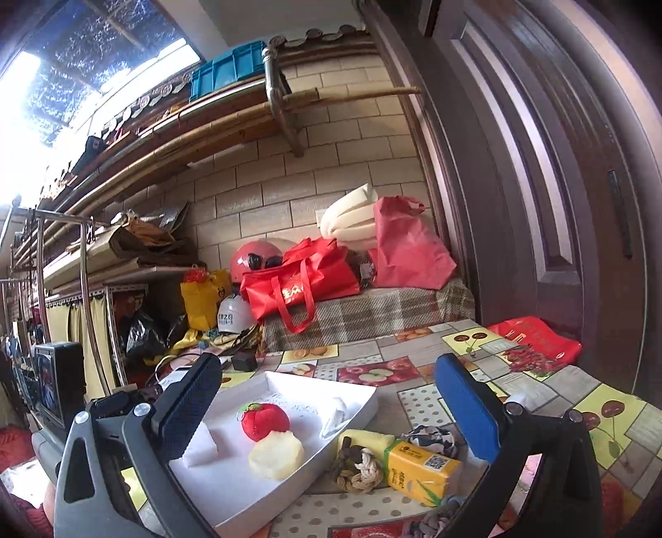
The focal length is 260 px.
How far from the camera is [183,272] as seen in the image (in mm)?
1047

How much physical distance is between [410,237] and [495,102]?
618 mm

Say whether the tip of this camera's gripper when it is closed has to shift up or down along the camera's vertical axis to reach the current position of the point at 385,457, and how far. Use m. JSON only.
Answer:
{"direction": "down", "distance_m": 0.130}

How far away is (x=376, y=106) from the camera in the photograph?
1.145 m

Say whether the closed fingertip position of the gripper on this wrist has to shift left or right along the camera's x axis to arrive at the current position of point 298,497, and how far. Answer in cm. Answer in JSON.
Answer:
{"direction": "left", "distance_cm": 3.2}

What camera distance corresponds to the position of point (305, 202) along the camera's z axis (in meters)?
1.200

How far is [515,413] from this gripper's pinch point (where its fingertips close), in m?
0.093

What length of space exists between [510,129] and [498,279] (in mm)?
528

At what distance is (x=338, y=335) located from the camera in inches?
33.41

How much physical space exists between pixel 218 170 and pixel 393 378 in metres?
1.343

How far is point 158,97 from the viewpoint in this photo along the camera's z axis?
112.3 cm

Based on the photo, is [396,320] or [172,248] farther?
[172,248]

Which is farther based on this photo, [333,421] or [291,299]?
[291,299]

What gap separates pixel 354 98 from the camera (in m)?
0.795

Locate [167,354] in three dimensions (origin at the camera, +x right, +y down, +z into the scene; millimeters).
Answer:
(-720, 331, 947)

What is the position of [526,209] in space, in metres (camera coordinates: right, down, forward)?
(0.648, -0.232, 0.625)

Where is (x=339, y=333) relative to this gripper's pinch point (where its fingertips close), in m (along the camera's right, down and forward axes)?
(0.039, 0.141, 0.718)

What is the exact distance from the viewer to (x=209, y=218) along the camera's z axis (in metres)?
1.251

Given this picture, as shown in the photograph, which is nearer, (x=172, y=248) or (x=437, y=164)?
(x=437, y=164)

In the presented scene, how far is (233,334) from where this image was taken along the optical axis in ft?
3.189

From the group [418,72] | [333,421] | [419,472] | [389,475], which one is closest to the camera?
[419,472]

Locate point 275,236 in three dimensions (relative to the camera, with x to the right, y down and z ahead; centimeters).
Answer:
(-25.7, -21.3, 121.8)

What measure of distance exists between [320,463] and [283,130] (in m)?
1.083

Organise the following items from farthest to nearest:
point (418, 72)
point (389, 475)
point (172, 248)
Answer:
point (172, 248)
point (418, 72)
point (389, 475)

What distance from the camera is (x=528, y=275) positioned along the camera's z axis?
67.7 cm

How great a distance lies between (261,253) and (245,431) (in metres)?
0.804

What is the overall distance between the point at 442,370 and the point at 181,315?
1.160 meters
